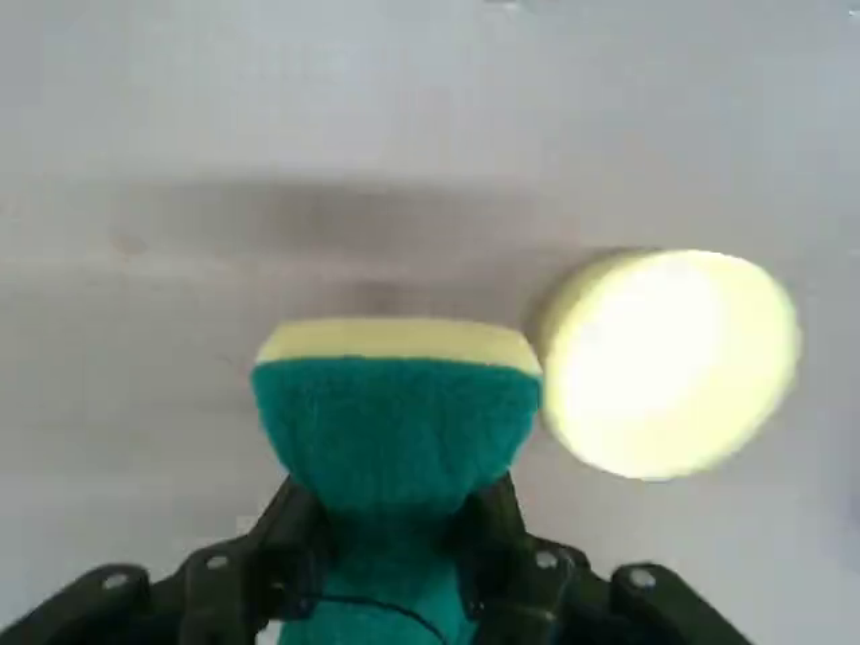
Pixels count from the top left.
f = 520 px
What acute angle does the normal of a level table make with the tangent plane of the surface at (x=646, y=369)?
86°
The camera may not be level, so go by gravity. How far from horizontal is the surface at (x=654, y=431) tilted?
53°
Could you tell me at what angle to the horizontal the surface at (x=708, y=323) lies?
41°
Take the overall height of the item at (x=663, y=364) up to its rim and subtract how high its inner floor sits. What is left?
1.2 inches
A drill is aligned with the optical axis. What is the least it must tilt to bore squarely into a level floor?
23°
